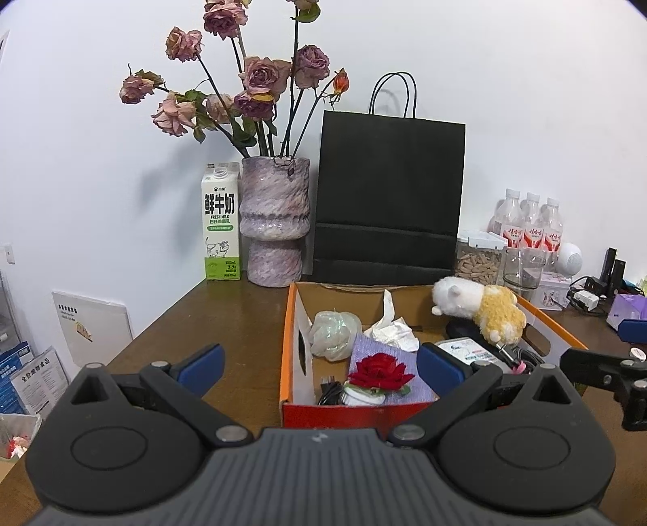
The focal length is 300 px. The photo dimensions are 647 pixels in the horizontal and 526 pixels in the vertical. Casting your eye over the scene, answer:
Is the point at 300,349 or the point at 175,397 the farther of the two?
the point at 300,349

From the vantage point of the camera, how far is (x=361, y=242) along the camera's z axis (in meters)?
0.528

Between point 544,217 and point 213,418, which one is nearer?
point 213,418

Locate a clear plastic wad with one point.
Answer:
(334, 334)

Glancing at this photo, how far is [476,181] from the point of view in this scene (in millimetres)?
574

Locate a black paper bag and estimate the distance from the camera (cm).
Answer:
(388, 202), 50.6 cm

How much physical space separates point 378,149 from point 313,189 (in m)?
0.159

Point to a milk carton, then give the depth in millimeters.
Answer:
(220, 223), 560 millimeters

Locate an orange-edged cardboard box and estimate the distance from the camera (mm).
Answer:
(288, 336), 270 mm

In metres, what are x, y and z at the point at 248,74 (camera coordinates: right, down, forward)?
(-0.104, -0.284, 0.361)

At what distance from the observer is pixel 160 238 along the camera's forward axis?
693 mm

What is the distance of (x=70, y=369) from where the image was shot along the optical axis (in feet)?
3.016

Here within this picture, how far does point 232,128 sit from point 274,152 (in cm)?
9.0

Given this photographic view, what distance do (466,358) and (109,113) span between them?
3.148ft

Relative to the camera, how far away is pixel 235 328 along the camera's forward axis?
422 mm

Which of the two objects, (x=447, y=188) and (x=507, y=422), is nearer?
(x=507, y=422)

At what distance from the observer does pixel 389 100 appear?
54.3 cm

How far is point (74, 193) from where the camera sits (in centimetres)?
67.9

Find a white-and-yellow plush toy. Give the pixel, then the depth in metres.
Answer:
(479, 310), 0.346 metres

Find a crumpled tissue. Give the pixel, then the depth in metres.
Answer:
(390, 330), 0.383 metres

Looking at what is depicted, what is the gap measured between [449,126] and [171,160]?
609 mm

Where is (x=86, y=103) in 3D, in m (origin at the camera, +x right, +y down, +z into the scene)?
(-0.698, -0.497, 0.589)

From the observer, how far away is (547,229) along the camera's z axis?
1.775ft
